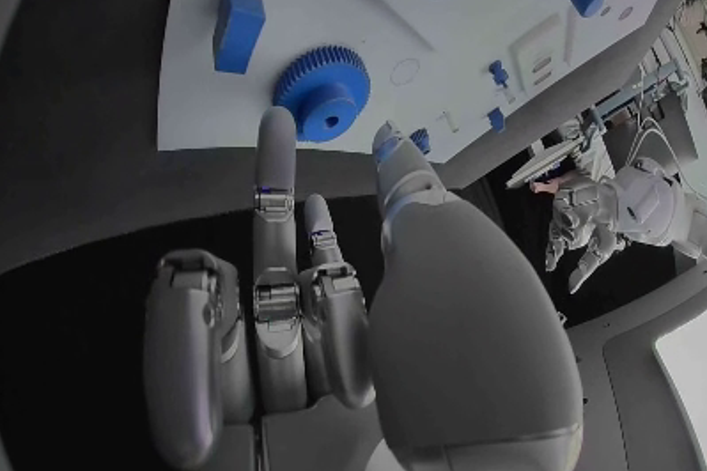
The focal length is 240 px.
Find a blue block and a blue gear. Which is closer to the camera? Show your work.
Blue block: pixel (240, 20), depth ≈ 5.5 cm
Blue gear: pixel (326, 87), depth ≈ 11.8 cm
Comparison: 5.5 < 11.8
Closer to the camera: blue block
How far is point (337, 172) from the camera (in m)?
0.268
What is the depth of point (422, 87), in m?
0.180
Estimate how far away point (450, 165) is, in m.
0.448
